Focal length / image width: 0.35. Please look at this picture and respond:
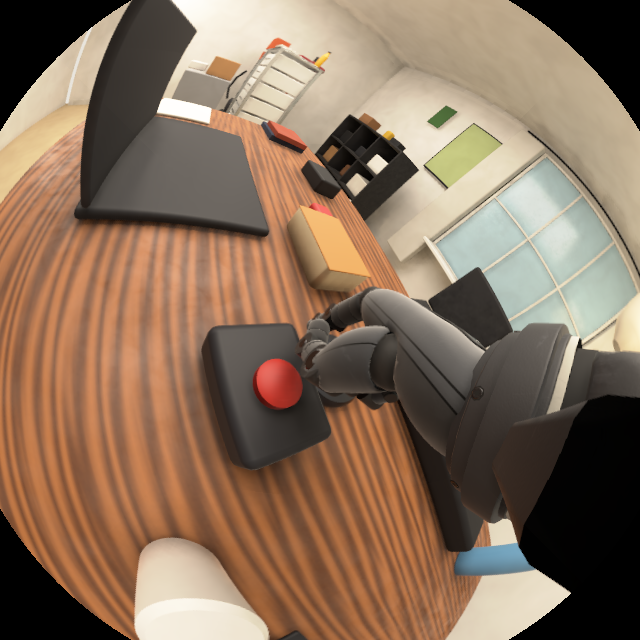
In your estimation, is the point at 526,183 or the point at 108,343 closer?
the point at 108,343

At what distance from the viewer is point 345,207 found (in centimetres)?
65.8

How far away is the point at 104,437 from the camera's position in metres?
0.100

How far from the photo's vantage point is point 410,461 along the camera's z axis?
0.946 ft

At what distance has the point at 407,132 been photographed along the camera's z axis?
2.175m

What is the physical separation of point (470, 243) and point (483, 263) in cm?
24.5

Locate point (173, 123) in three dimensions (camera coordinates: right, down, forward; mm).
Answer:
(-367, -492, 316)

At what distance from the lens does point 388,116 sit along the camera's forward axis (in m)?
2.327

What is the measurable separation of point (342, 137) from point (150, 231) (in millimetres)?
3052

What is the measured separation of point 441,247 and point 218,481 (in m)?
2.516

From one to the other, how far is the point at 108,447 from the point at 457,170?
9.833ft

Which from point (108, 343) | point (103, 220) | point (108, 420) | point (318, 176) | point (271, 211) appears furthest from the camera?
point (318, 176)

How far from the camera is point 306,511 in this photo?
6.62 inches

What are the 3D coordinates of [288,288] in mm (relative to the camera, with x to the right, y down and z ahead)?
(-45, -45, 313)

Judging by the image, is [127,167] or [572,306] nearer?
[127,167]

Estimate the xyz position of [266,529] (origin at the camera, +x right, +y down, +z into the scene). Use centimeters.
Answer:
(-4.9, 19.2, 13.7)

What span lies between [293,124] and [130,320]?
422.1 cm

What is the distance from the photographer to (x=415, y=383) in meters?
0.064

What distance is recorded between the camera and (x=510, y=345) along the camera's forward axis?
0.152 feet

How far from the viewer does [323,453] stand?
21.8cm

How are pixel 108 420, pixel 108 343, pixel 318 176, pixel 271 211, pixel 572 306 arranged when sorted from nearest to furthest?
1. pixel 108 420
2. pixel 108 343
3. pixel 271 211
4. pixel 318 176
5. pixel 572 306

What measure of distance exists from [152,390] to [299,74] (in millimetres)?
2786

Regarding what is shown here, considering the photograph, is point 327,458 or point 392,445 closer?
point 327,458
